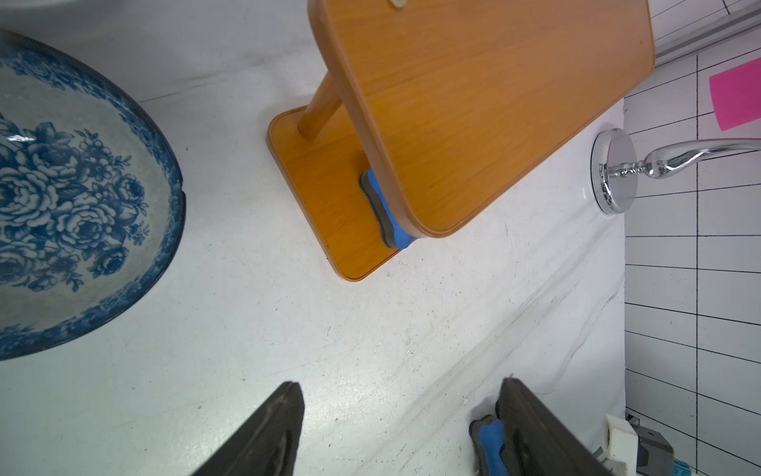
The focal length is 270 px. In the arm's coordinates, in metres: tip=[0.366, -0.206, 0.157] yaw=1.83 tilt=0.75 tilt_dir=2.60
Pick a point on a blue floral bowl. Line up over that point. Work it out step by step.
Blue floral bowl: at (93, 197)
Where the gripper would land: (297, 311)
Offset right in the picture ≈ -0.111 m
Offset up in the picture ≈ 0.074 m
Picture right, in the arm's axes = (cos(yaw), sin(yaw)) = (cos(1.83), sin(1.83)) = (-0.256, 0.967)
Picture up, in the arm's axes = (-sin(yaw), cos(yaw)) = (-0.967, -0.256)
Move = offset right * picture right + offset up * picture up = -0.111 * (-0.256, 0.967) + 0.074 * (-0.967, -0.256) = (-0.043, -0.126) m
New position = tip + move = (0.366, -0.206) + (-0.043, -0.126) = (0.323, -0.332) m
Length of the move = sqrt((-0.043)^2 + (-0.126)^2) = 0.133 m
Lined up already (within 0.02 m)? 0.133 >= 0.02, so no
